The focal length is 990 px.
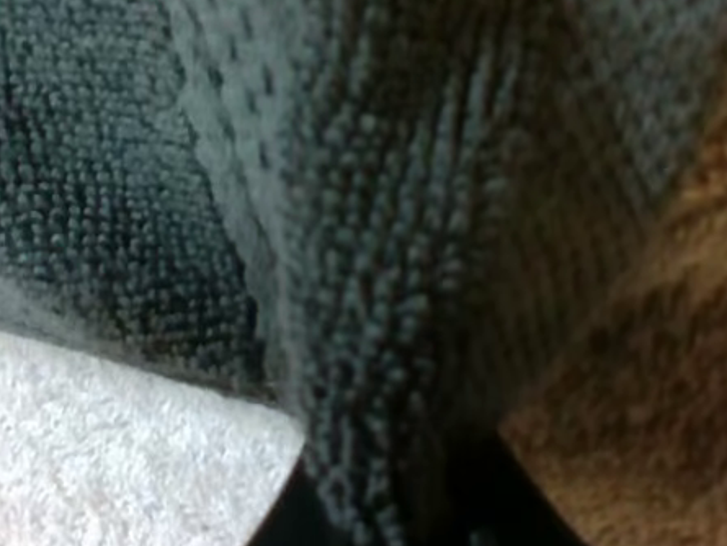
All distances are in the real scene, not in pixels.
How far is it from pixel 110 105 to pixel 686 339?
8.4cm

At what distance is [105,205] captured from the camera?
144mm

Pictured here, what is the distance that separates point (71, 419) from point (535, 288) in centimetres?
8.6

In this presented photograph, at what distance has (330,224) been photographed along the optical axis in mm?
106

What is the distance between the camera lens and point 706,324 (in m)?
0.116

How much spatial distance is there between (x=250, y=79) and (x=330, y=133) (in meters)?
0.015

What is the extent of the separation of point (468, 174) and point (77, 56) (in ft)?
0.215

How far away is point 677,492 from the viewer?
12.8 centimetres

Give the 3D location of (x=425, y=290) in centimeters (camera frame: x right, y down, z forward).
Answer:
(0.6, 0.2, 10.3)

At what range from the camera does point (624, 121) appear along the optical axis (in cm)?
11.0

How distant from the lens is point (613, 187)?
0.112m

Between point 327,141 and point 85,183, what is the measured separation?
52mm

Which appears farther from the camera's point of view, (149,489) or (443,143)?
(149,489)

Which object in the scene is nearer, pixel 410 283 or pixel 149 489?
pixel 410 283

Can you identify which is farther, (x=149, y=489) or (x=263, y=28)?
(x=149, y=489)

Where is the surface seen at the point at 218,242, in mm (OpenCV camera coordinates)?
(-20, -4, 137)

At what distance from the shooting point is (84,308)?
5.73 inches

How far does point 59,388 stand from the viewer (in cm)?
16.1

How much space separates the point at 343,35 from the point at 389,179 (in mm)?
16

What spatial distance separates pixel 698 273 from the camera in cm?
11.5

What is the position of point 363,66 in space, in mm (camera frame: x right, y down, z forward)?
(0, -22, 106)
